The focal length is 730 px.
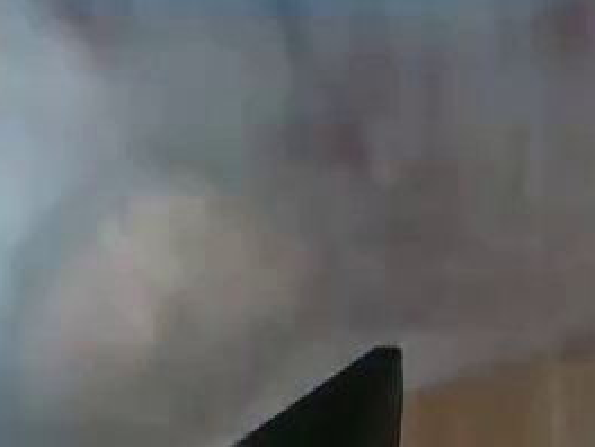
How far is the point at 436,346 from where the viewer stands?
0.491ft

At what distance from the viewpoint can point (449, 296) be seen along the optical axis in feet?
0.51

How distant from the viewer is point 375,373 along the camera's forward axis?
0.298 feet

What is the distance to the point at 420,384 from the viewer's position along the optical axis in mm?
146

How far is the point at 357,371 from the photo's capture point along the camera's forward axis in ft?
0.30

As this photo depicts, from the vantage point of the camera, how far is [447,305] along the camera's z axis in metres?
0.15

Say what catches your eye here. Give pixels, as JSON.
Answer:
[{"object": "bubble wrap", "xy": [300, 104]}]

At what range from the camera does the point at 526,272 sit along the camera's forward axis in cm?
15.2

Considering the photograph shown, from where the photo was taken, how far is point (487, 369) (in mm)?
145
